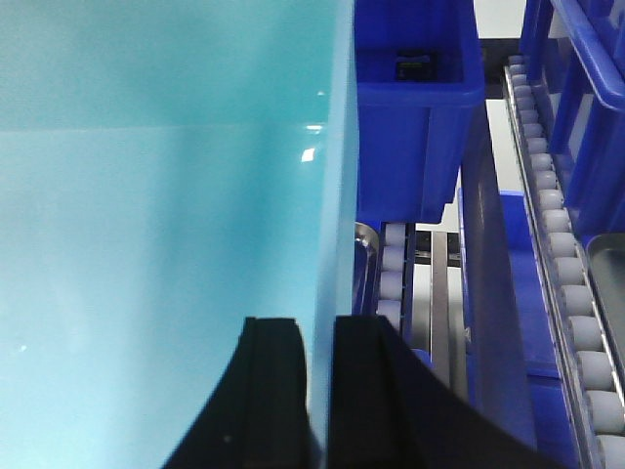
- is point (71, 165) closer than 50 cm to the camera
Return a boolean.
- True
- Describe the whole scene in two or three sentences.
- A large, smooth light-blue surface fills the left side of the view, close to the camera, with two dark gripper fingers at the bottom. Behind it and to the right are dark-blue plastic bins or containers and metal rails lined with pale rollers.
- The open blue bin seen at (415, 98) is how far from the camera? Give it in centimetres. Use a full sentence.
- The open blue bin seen at (415, 98) sits 39.5 cm from the camera.
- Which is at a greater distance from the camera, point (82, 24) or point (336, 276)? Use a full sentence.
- Comparing point (82, 24) with point (336, 276), the object at greater depth is point (82, 24).
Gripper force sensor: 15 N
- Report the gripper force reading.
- 15 N
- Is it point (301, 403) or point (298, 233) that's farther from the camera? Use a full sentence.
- Ranking point (301, 403) and point (298, 233) by depth, the farther comes out as point (298, 233).
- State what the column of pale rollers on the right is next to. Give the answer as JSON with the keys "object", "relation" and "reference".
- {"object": "column of pale rollers", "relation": "next to", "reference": "metal rail"}
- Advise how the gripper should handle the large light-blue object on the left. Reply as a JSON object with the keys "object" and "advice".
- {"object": "large light-blue object", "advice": "Approach slowly and make contact gently, since it is very close to the camera, and avoid pushing it into the rollers beside it."}
